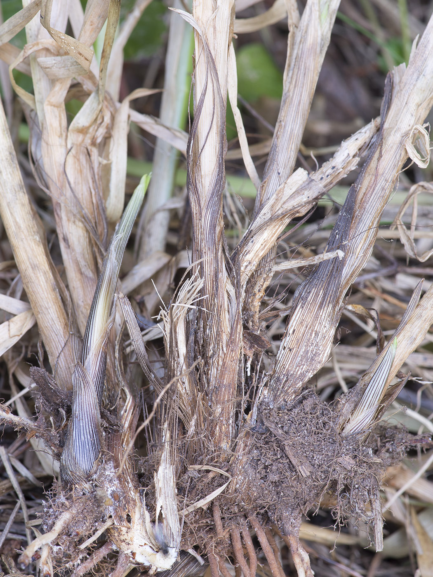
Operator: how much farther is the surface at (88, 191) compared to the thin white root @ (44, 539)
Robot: 4.1 centimeters.
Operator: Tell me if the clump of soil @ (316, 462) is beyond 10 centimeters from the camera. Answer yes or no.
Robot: Yes.
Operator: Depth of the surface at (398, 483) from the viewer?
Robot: 20.7 centimeters.
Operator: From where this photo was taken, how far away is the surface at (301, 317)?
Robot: 17.2 centimeters.
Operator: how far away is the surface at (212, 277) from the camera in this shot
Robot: 16.7 centimeters.
